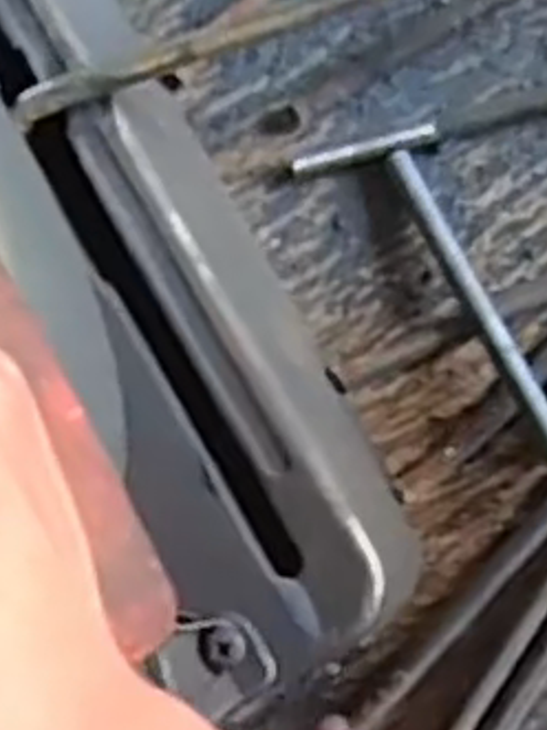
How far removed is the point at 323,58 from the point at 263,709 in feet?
0.921

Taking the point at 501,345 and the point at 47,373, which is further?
the point at 501,345

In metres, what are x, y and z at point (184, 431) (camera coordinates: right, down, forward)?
(-0.034, 0.026, 0.526)

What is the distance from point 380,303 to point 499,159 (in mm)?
78

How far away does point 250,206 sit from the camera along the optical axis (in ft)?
1.921

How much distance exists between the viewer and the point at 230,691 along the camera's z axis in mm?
506

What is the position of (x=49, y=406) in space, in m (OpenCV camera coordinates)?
(-0.055, 0.010, 0.338)

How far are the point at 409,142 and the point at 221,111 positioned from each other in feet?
0.287

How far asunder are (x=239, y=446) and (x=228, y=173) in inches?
5.32

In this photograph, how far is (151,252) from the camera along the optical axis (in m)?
0.523

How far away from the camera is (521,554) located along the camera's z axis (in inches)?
21.56

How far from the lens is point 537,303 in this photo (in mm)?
547

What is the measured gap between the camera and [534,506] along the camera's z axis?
547 millimetres

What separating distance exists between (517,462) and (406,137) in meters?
0.143

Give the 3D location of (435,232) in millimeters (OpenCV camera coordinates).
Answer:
(67, -54, 546)

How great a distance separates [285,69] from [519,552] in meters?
0.229

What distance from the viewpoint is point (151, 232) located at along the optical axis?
20.61 inches

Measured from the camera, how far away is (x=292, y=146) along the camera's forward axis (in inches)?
22.84

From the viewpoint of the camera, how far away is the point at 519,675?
1.796 feet
